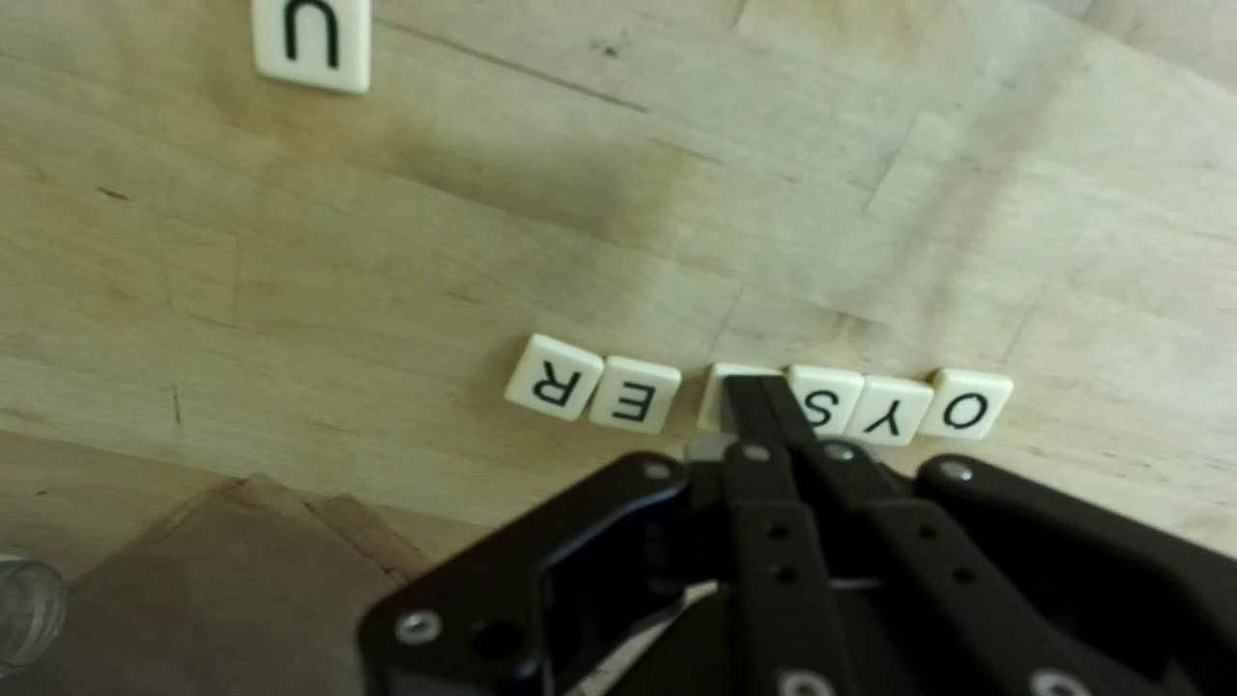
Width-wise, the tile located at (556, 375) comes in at 19 mm.
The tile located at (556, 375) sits 166 mm from the camera.
